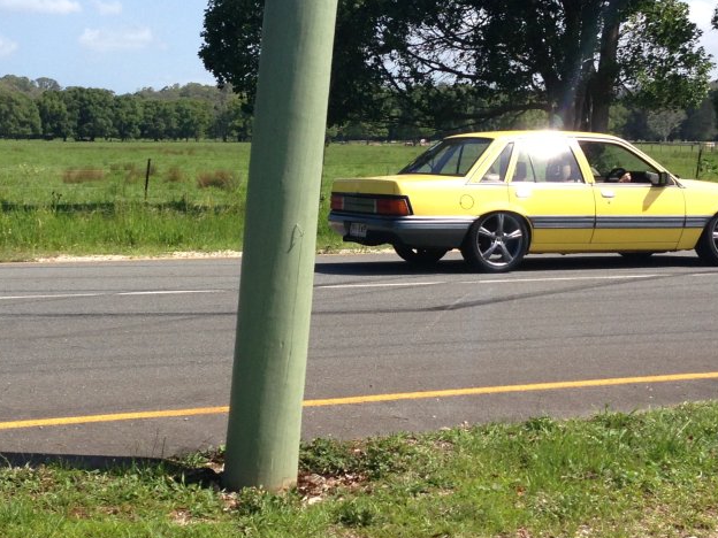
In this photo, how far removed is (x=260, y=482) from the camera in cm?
531

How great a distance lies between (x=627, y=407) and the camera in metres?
7.51

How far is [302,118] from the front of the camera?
511 centimetres

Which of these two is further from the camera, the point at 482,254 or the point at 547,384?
the point at 482,254

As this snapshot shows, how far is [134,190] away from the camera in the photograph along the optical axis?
36.9m

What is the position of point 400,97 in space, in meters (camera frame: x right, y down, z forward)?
(0.86, -3.59, 26.22)

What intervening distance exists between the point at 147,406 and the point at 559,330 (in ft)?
13.9

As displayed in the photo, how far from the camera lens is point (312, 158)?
517 centimetres

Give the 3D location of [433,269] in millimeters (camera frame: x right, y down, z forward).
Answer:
(851, 5, 14653)

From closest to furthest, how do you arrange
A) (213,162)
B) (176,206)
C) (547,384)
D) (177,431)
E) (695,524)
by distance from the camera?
(695,524) < (177,431) < (547,384) < (176,206) < (213,162)

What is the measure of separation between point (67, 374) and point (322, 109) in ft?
11.5

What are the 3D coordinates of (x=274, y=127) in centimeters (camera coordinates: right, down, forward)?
(-35, -59, 514)

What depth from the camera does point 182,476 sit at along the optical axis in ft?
18.1

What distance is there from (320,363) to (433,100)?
18.7 m

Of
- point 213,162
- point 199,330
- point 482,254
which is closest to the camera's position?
point 199,330

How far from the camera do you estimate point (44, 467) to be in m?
5.59

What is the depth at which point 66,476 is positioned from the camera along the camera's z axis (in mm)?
5450

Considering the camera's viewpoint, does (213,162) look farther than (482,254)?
Yes

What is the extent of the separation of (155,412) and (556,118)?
68.3 ft

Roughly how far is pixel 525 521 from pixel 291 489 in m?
1.00

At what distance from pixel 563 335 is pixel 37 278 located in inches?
240

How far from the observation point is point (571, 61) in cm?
2582

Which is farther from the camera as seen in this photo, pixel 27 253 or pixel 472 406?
pixel 27 253
